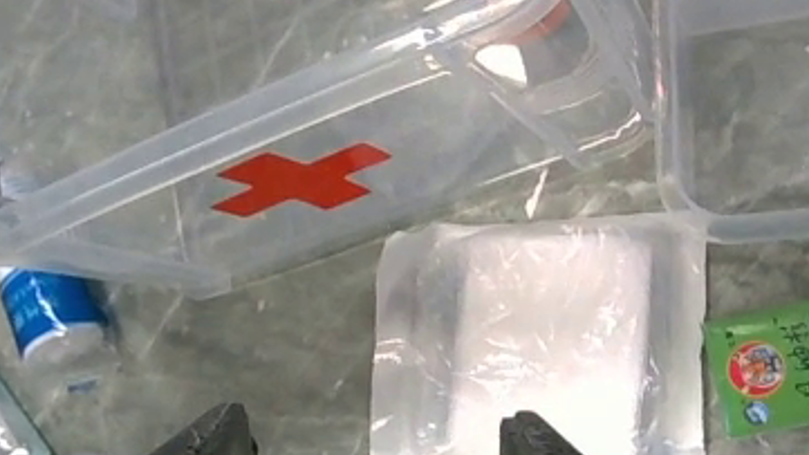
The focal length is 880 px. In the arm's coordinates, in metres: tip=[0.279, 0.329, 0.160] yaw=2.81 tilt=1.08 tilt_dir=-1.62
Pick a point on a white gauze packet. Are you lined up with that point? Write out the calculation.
White gauze packet: at (516, 353)
Where the gripper would land if it went straight down: (602, 427)
Gap right in the picture ≈ -0.027 m
Gap up in the picture ≈ 0.024 m
Picture right, in the arm's axes = (cos(yaw), sin(yaw)) = (cos(2.81), sin(2.81)) = (-0.946, 0.326)
Picture up, in the arm's axes = (-sin(yaw), cos(yaw)) = (-0.326, -0.946)
Move = gap right × picture right + gap up × picture up = -0.027 × (-0.946, 0.326) + 0.024 × (-0.326, -0.946) = (0.018, -0.032) m
New position = tip + move = (0.279, 0.329) + (0.018, -0.032) = (0.297, 0.297) m
Length of the move = √(0.018² + (-0.032)²) = 0.037 m
Lined up (within 0.02 m)? 0.037 ≥ 0.02, so no
